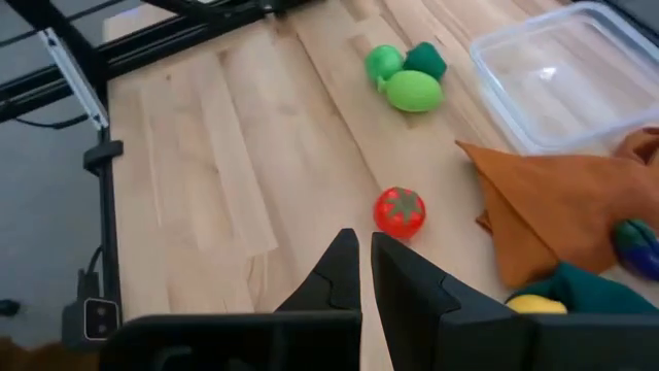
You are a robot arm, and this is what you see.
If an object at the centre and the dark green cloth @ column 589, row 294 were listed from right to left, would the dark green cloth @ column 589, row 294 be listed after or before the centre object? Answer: before
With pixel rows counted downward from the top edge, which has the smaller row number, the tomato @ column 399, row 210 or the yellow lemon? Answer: the tomato
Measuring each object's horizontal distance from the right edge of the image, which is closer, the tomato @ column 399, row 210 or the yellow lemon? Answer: the yellow lemon
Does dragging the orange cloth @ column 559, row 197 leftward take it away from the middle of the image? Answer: no
